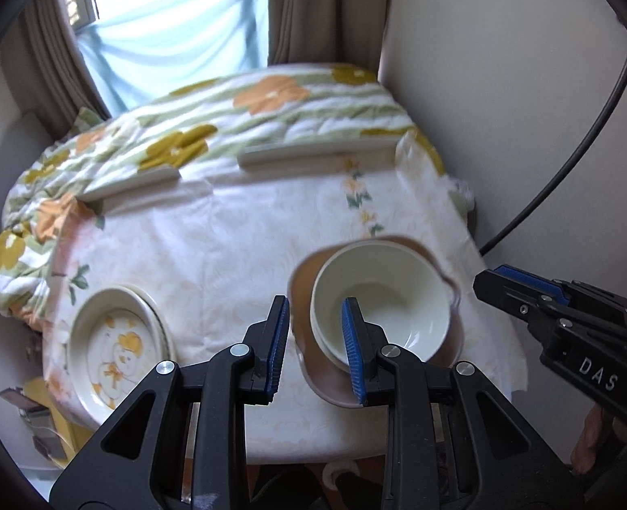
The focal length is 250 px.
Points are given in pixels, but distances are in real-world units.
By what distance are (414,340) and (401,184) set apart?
9.20 inches

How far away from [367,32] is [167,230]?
1227mm

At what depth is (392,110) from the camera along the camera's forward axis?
73.5cm

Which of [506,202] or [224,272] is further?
[506,202]

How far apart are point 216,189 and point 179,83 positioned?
1277mm

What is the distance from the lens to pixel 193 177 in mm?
347

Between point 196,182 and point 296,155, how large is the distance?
0.158m

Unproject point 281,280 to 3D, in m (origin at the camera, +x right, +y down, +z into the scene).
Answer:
(-0.035, 0.029, 0.278)

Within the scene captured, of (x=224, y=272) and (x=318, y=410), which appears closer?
(x=318, y=410)

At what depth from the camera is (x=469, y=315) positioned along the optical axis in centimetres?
24.7

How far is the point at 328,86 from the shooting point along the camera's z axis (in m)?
0.811

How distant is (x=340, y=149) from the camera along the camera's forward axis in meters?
0.352

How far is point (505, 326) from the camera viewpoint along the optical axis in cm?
20.1

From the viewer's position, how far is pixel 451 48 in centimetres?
49.5

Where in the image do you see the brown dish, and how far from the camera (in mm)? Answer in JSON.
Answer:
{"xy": [304, 285], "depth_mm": 212}

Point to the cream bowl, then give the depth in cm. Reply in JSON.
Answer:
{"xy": [381, 301], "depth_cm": 22.5}

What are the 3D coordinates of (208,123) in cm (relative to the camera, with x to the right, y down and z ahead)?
(-36.4, -44.4, 71.7)

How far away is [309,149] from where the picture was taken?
1.135 ft

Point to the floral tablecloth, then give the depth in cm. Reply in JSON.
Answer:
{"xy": [219, 244], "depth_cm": 30.0}
